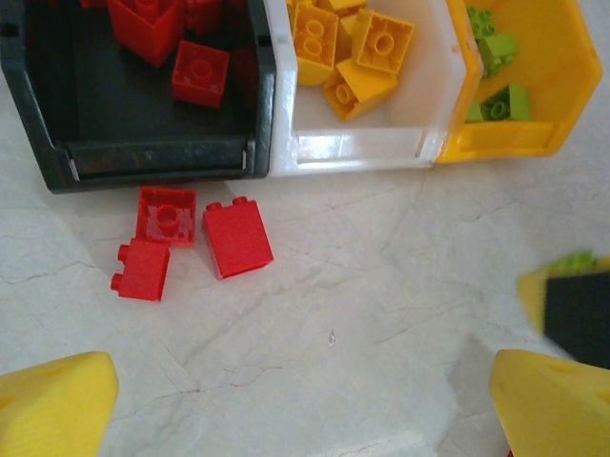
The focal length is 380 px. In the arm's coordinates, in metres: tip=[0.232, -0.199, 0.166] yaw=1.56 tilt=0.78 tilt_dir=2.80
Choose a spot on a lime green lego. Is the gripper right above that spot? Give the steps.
Lime green lego: pixel (509, 104)
Going straight down, the gripper lands at: (227, 349)
Error right in the picture: about 0.208 m
Error up in the picture: about 0.183 m
Picture right, in the arm's axes = (cos(yaw), sin(yaw)) = (cos(1.56), sin(1.56)) = (0.011, 1.000)
Picture up, in the arm's axes = (-sin(yaw), cos(yaw)) = (-1.000, 0.011)
Move = error right * picture right + error up * picture up = 0.208 * (0.011, 1.000) + 0.183 * (-1.000, 0.011) = (-0.181, 0.210) m
Target = tip + move = (0.232, -0.199) + (-0.181, 0.210) = (0.051, 0.011) m
Length of the move = sqrt((-0.181)^2 + 0.210^2) = 0.277 m
Lined up (within 0.02 m)? 0.277 >= 0.02, so no
